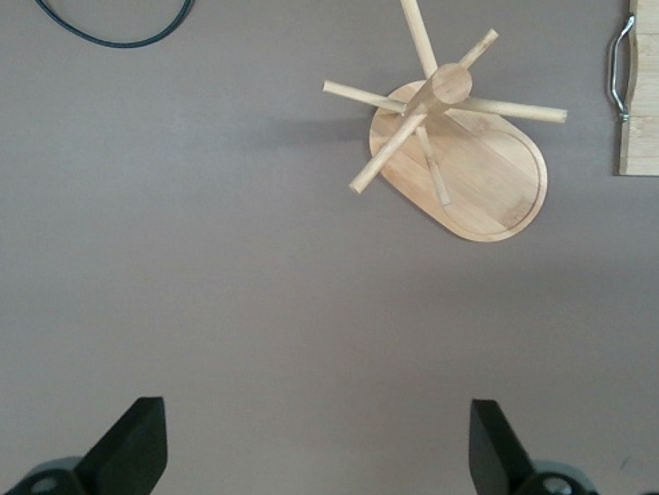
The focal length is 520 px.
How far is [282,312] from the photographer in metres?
0.624

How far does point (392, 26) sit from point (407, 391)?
429 mm

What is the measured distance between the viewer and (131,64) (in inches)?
23.20

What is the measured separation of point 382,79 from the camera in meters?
0.579

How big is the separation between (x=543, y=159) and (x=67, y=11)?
568mm

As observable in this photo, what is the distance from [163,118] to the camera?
0.597 meters

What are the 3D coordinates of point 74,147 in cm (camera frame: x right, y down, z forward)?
(-29.6, -11.7, 60.6)

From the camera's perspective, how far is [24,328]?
2.103ft

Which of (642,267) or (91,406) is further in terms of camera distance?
(91,406)

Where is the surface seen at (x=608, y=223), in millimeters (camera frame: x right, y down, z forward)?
(328, -28, 591)

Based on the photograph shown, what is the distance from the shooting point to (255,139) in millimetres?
595

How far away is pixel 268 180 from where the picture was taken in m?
0.601

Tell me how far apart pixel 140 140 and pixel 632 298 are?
609mm

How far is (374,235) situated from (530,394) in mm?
274

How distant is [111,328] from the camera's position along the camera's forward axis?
25.06 inches

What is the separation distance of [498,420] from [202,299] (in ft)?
1.742

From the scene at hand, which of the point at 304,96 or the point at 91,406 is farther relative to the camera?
the point at 91,406

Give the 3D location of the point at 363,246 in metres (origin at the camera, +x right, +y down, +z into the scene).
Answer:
(0.040, -0.002, 0.608)

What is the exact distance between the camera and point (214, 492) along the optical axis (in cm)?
66.3

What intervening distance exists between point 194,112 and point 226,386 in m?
0.329
